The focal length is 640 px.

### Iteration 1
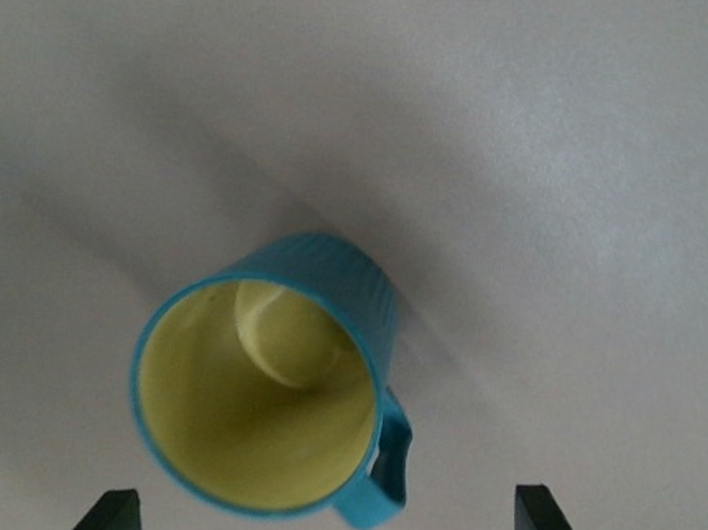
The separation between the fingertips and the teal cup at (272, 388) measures 4.7 inches.

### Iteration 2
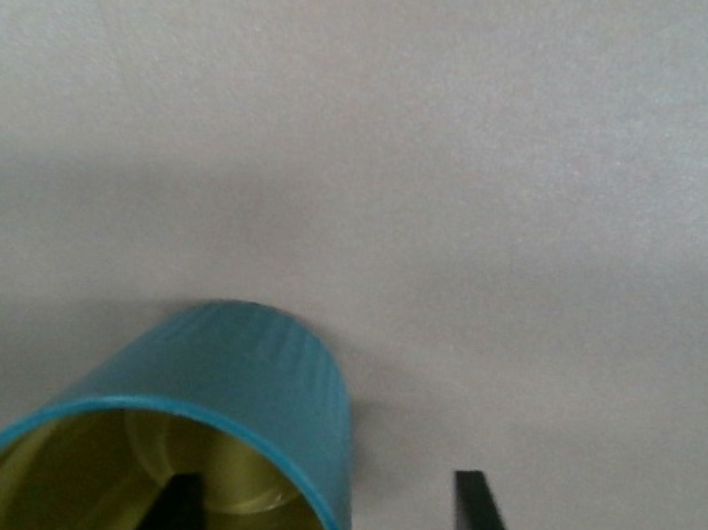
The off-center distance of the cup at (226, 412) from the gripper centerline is 0.7 inches to the left.
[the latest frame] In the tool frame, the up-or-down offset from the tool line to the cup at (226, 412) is 1.4 inches up.
